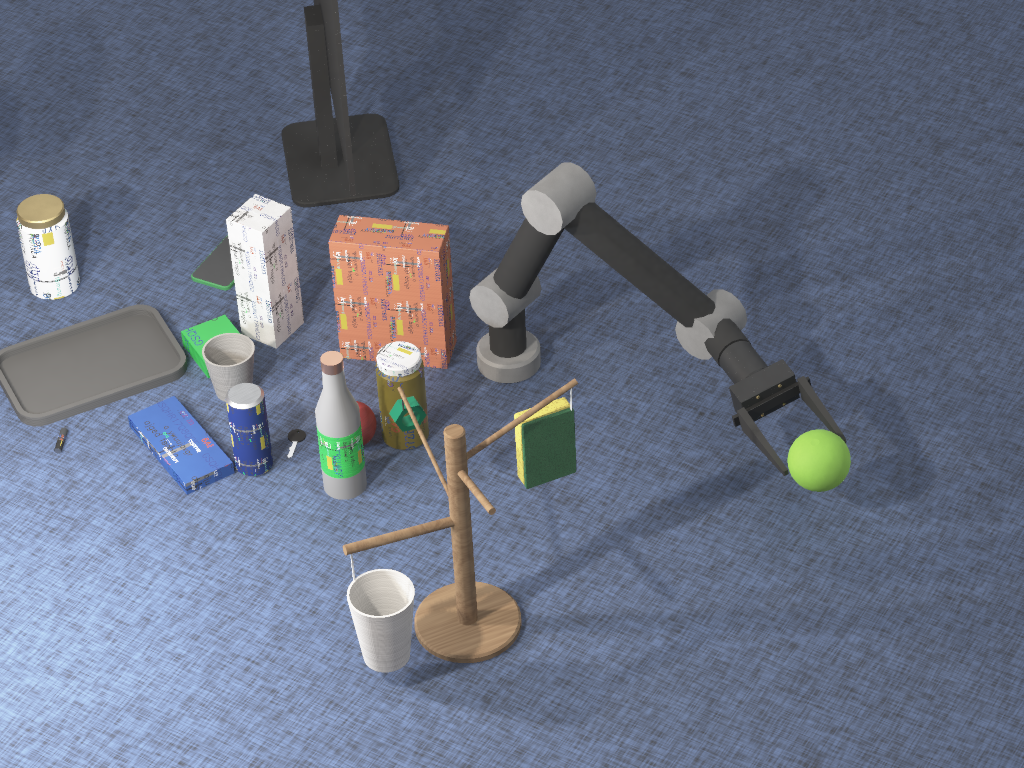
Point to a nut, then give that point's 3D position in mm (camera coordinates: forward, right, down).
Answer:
(407, 420), at (3534, -136, 47)

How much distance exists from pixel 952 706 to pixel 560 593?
0.54 metres

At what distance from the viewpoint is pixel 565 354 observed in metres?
3.95

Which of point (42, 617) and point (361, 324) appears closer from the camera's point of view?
point (42, 617)

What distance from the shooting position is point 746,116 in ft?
14.34

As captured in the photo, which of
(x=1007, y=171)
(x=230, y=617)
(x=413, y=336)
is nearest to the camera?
(x=230, y=617)

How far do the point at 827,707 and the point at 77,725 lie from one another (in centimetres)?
94.8

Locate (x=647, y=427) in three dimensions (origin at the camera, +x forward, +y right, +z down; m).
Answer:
(3.822, 0.191, 0.061)

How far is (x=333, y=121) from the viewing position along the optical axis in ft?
14.40

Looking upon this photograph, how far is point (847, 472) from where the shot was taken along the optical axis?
3594 millimetres

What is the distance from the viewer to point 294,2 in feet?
15.33

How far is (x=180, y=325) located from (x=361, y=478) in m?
0.47

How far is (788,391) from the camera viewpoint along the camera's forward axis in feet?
12.13

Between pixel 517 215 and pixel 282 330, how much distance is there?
0.45 metres

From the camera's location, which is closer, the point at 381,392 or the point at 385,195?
the point at 381,392

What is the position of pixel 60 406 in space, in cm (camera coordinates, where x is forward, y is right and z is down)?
(389.9, -64.8, 3.2)

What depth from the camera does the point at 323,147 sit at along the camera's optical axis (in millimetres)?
4264

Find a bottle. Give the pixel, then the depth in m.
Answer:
(339, 433), 3.654 m

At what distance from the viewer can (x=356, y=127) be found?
172.19 inches
